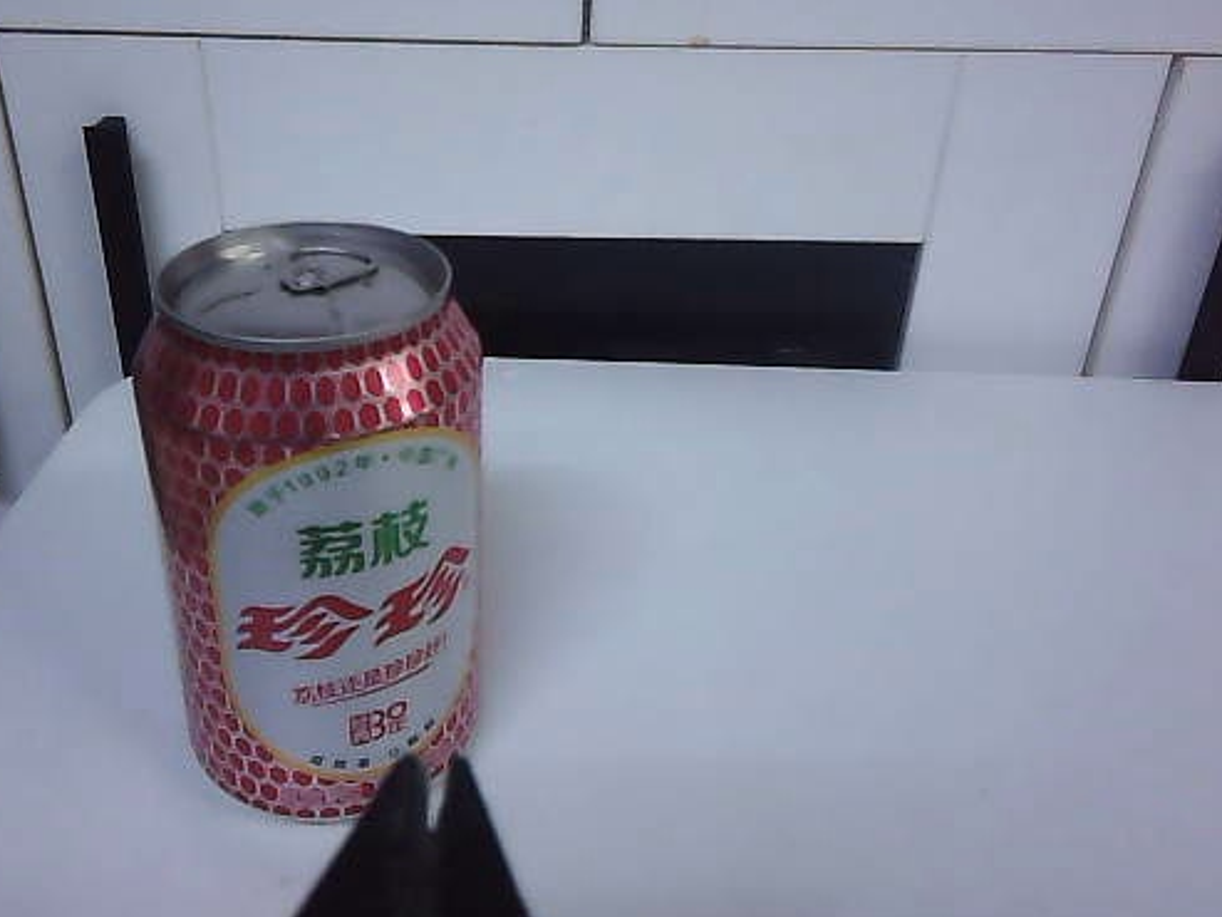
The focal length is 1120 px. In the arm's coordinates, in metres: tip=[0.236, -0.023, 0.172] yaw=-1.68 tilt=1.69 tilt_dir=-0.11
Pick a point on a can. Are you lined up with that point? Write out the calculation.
Can: pixel (323, 529)
Where the gripper would land, going straight down: below the picture
Gap right in the picture: about -0.031 m
Gap up in the picture: about 0.096 m
Picture right, in the arm's axes = (cos(yaw), sin(yaw)) = (cos(-1.68), sin(-1.68)) = (-0.109, -0.994)
Picture up, in the arm's axes = (-sin(yaw), cos(yaw)) = (0.994, -0.109)
Move = gap right * picture right + gap up * picture up = -0.031 * (-0.109, -0.994) + 0.096 * (0.994, -0.109) = (0.099, 0.020) m
New position = tip + move = (0.236, -0.023) + (0.099, 0.020) = (0.335, -0.003) m
Distance to move = sqrt(0.099^2 + 0.020^2) = 0.101 m
Lined up (within 0.02 m)? 0.101 >= 0.02, so no
